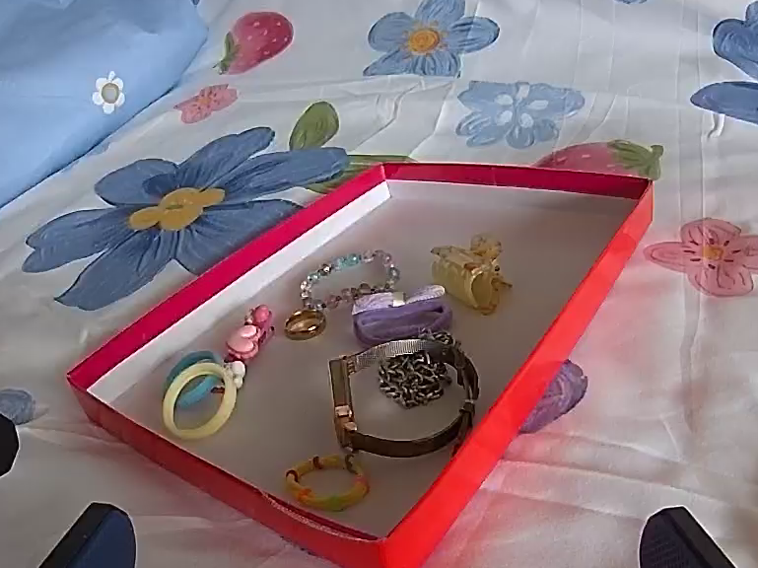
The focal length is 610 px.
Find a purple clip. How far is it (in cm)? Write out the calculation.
Pixel: (383, 318)
Edges: (352, 323), (449, 304)
Size in the image = sqrt((449 - 352)^2 + (323 - 304)^2) = 99 px
Real size: about 4.9 cm
Depth = focal length * real size / size in the image = 610 * 4.9 / 99 = 30.2 cm
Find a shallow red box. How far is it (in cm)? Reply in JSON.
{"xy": [565, 229], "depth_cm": 35.4}
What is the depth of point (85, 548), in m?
0.087
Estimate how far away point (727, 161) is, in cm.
37.6
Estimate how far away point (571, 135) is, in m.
0.467
